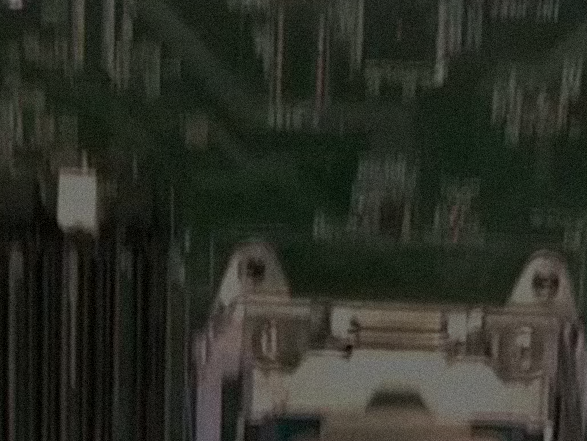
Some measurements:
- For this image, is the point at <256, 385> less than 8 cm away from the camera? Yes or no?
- No
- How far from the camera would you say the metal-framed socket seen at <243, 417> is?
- 18.4 cm
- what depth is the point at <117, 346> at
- 18.3 cm
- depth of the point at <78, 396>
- 18.3 cm
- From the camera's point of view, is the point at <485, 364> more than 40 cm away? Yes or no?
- No
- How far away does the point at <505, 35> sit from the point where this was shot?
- 18.0 cm
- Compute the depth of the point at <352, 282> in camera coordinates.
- 18.4 cm
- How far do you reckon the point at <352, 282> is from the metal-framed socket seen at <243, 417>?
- 3.6 cm
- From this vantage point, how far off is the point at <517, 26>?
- 18.0 cm
